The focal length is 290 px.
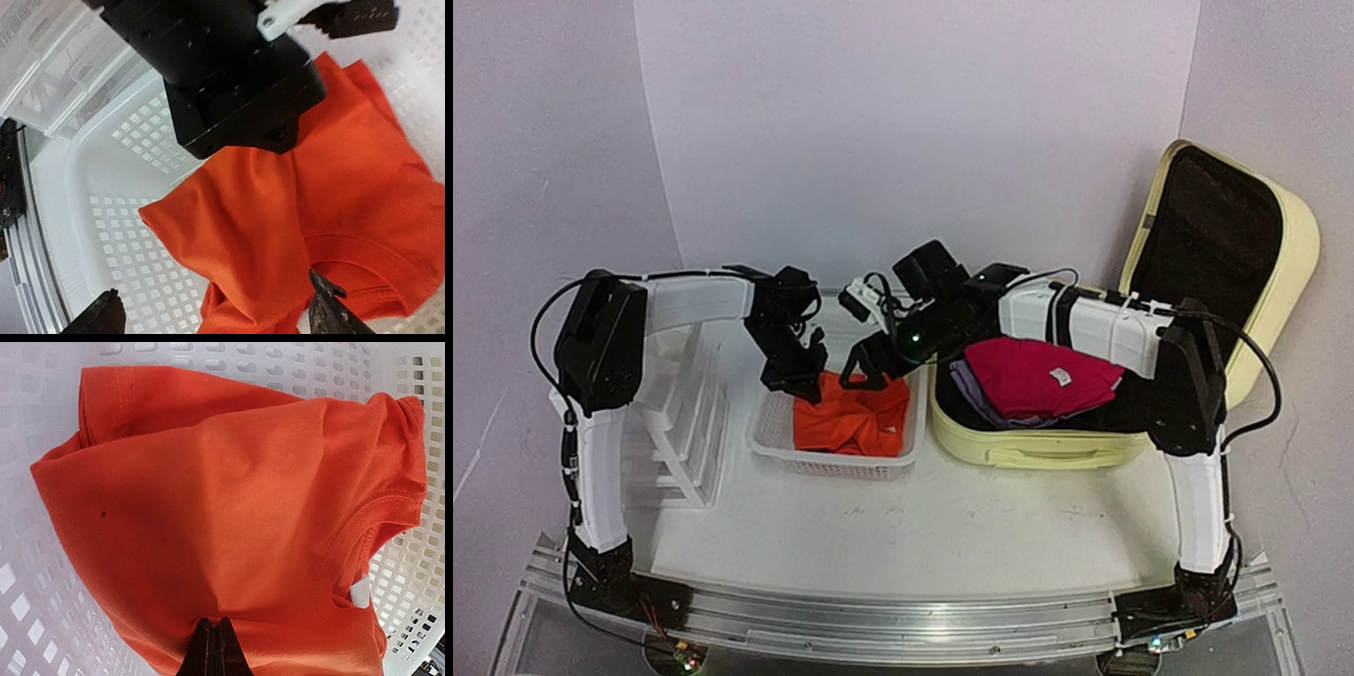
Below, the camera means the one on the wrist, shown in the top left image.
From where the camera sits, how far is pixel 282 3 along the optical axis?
114 millimetres

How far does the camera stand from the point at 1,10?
0.511 feet

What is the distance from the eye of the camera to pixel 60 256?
327mm

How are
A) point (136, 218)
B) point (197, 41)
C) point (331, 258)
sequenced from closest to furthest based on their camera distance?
point (197, 41) < point (331, 258) < point (136, 218)

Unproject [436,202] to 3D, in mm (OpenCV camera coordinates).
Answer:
(157, 27, 173)

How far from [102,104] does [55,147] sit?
0.141 metres

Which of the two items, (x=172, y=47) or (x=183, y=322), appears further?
(x=183, y=322)

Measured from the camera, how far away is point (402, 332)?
149 mm

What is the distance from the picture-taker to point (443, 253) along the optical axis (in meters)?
0.155

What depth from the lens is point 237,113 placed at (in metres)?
0.113

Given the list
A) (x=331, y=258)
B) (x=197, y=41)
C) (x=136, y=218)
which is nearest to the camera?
(x=197, y=41)

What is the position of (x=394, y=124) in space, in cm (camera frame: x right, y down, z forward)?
(13.9, -3.4, 20.6)

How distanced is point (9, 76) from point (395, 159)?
33.1 centimetres

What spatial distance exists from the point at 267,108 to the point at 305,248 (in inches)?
4.17

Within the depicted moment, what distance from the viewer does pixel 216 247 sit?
0.183 meters

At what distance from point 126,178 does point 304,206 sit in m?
0.150

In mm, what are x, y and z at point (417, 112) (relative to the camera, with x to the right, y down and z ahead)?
(178, -48, 220)

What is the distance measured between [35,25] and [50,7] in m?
0.021

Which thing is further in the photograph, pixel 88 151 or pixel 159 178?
pixel 159 178

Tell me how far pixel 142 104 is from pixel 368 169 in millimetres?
171

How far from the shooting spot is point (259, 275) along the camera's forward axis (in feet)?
0.576

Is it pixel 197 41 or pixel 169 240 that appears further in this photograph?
pixel 169 240

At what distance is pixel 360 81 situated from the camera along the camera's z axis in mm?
223
